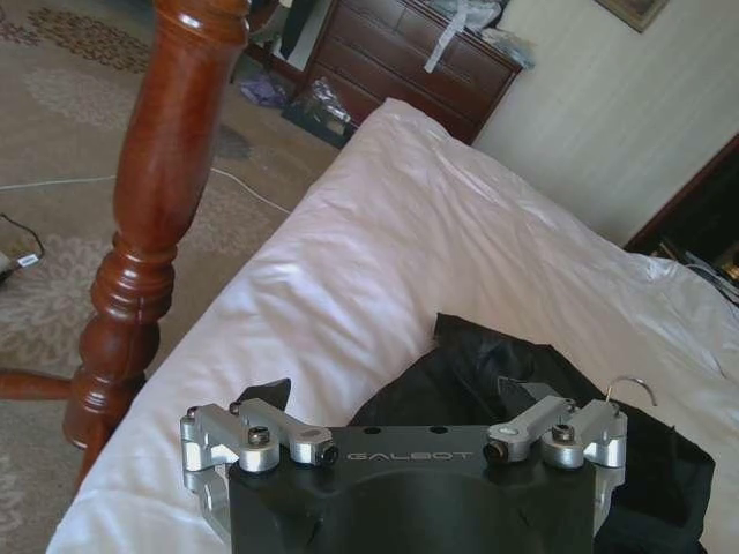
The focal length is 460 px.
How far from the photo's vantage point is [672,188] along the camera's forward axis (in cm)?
340.2

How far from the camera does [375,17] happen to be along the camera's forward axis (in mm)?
2676

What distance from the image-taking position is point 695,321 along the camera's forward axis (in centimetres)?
132.9

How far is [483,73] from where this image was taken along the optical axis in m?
2.746

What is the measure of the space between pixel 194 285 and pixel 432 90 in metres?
2.107

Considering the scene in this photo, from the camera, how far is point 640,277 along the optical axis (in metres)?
1.483

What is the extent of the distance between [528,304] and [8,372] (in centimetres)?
92.9

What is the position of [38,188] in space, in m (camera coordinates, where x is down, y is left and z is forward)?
(-0.279, 0.981, 1.329)

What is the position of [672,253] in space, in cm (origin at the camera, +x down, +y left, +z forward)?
(-15.1, -152.0, 228.2)

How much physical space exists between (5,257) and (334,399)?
1020 millimetres

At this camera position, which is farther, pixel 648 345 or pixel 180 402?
pixel 648 345

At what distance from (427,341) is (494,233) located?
20.98 inches

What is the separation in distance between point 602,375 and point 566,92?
3.006 meters

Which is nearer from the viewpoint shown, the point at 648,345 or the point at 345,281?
the point at 345,281

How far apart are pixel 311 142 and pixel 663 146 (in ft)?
8.335

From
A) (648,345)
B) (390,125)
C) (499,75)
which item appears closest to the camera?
(648,345)

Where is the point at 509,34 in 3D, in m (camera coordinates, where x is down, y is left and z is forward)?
(-1.490, -0.826, 2.701)

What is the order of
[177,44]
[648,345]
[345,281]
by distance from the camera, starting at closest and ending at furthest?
[177,44]
[345,281]
[648,345]

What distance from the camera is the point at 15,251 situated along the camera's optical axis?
1134 millimetres

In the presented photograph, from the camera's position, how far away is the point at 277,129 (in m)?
2.530

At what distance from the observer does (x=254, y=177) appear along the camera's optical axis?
201.7cm

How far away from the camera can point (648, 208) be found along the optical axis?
137.84 inches

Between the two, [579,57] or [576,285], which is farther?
[579,57]
